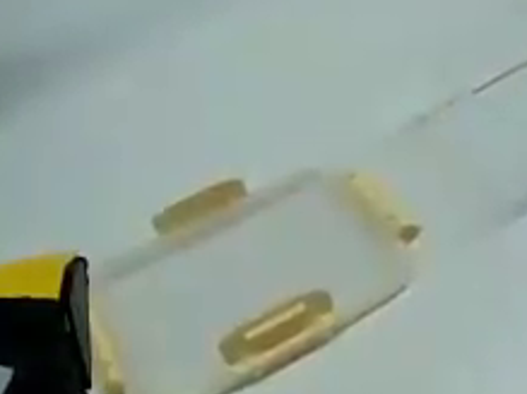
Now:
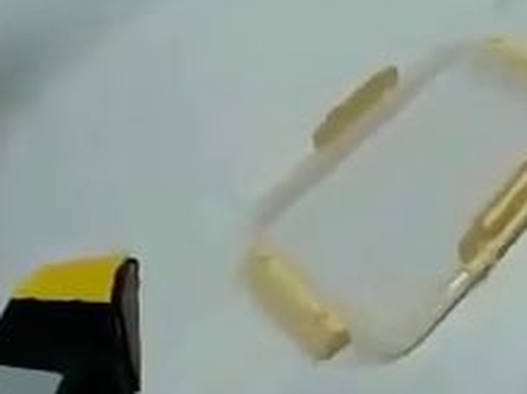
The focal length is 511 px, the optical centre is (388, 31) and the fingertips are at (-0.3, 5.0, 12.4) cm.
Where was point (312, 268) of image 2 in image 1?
[120, 327]
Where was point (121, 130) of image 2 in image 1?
[39, 173]
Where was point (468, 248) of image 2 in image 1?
[228, 352]
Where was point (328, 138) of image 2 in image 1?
[169, 227]
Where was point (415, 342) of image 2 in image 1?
out of view
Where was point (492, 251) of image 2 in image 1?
[266, 361]
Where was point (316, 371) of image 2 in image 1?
out of view
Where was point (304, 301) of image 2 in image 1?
[103, 350]
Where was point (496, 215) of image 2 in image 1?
[261, 332]
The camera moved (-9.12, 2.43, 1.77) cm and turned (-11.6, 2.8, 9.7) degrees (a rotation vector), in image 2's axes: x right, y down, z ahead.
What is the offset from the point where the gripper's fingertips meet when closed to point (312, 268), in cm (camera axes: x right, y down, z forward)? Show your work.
Match in image 1: (120, 327)
Lens distortion: too large to triangulate
Estimated depth: about 22.4 cm
Right of the camera: about -3.6 cm
Down from the camera: about 11.3 cm
From the fingertips = (right, down, depth) - fingertips = (-3.6, 11.3, 22.4) - (-0.3, 5.0, 12.4) = (-3.3, 6.3, 10.0) cm
Is that point where the fingertips would close? no
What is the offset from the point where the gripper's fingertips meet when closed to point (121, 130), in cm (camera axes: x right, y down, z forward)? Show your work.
Match in image 1: (39, 173)
Lens distortion: too large to triangulate
Estimated depth: about 30.9 cm
Right of the camera: about -18.1 cm
Down from the camera: about 6.7 cm
From the fingertips = (right, down, depth) - fingertips = (-18.1, 6.7, 30.9) - (-0.3, 5.0, 12.4) = (-17.8, 1.7, 18.5) cm
Is that point where the fingertips would close? no
